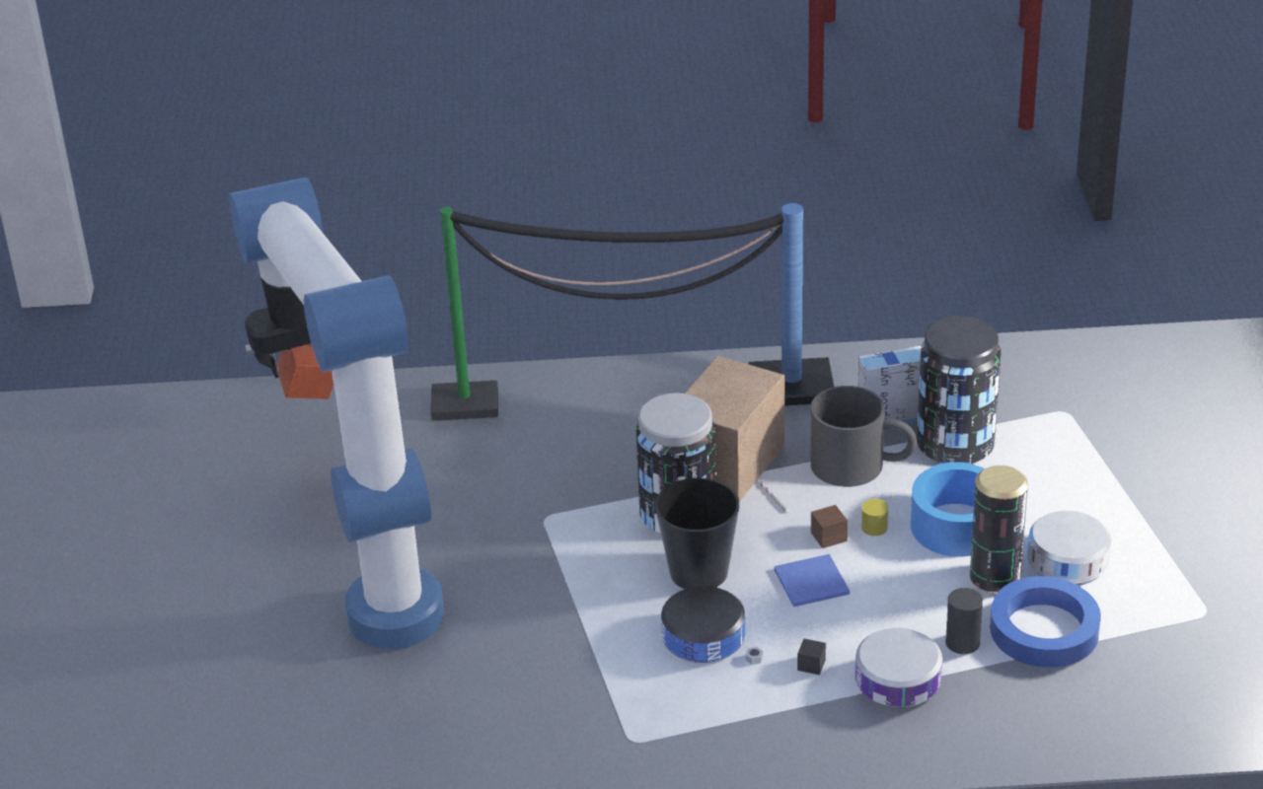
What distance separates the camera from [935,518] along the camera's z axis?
255.8 centimetres

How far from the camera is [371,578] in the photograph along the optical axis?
2.468 m

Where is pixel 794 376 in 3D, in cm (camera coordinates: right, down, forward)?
(18.7, -2.1, 280.3)

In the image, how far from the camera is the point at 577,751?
7.781ft

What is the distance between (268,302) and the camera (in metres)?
2.633

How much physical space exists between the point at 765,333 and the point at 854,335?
0.144m

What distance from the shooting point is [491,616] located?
2530 millimetres

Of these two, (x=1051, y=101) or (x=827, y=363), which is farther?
(x=1051, y=101)

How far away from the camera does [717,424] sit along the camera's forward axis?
261.2 cm

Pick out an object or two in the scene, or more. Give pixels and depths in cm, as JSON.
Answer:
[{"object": "can", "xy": [1069, 545], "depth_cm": 253.3}, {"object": "block", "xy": [811, 656], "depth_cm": 243.1}]

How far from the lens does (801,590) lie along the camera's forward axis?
8.323ft

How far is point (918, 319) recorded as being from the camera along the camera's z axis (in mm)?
3966

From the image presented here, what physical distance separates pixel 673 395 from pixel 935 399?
290mm

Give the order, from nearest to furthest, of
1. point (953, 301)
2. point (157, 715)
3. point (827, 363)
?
point (157, 715) < point (827, 363) < point (953, 301)

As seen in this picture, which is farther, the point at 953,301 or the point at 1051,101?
the point at 1051,101

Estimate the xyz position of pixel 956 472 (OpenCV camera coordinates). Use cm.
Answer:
(34.7, 8.4, 262.2)

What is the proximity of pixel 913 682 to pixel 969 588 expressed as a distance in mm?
127

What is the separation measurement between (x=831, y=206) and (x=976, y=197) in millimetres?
252
